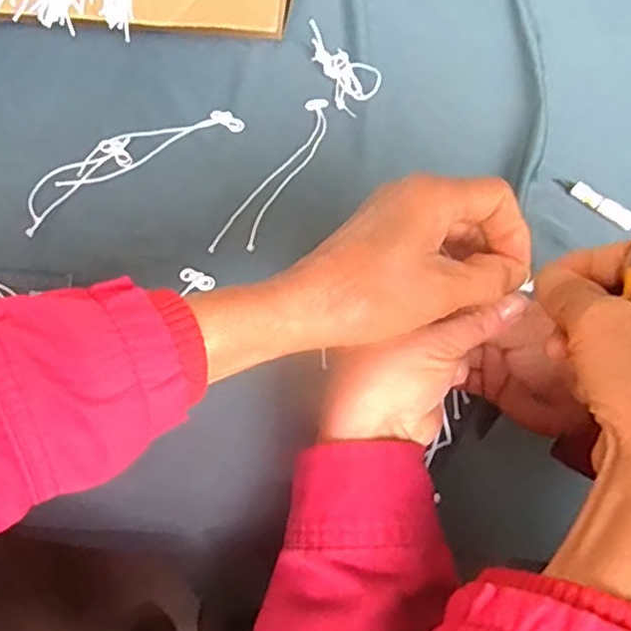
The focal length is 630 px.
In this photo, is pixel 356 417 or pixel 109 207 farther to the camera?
pixel 109 207

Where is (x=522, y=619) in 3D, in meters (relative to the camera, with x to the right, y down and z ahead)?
(0.071, 0.107, 0.230)

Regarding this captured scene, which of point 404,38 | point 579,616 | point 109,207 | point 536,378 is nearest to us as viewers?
point 579,616

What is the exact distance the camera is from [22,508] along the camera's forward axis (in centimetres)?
26.2

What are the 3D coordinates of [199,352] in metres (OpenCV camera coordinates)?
(-0.052, 0.017, 0.274)

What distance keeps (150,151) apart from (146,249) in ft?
0.381

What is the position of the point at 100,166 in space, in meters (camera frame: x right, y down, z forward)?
(-0.187, -0.128, 0.526)

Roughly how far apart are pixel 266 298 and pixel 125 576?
0.670 metres

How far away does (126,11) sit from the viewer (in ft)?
1.832

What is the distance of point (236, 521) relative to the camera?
410 millimetres

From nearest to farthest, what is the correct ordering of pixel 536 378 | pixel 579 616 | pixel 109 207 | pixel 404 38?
pixel 579 616 → pixel 536 378 → pixel 109 207 → pixel 404 38

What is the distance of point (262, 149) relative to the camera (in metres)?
0.571

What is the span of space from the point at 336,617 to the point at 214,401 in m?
0.177

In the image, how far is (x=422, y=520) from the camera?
0.312 metres

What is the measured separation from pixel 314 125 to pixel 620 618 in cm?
48.4

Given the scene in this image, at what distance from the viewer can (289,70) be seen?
2.120 feet

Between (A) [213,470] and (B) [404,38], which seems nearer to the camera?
(A) [213,470]

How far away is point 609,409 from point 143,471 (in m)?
0.276

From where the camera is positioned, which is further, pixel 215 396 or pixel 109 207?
pixel 109 207

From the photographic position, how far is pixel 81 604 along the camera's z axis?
78.5 cm

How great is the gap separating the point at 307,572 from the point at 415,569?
49 mm

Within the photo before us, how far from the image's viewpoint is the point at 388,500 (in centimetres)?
30.2

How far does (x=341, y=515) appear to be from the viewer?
0.298 m
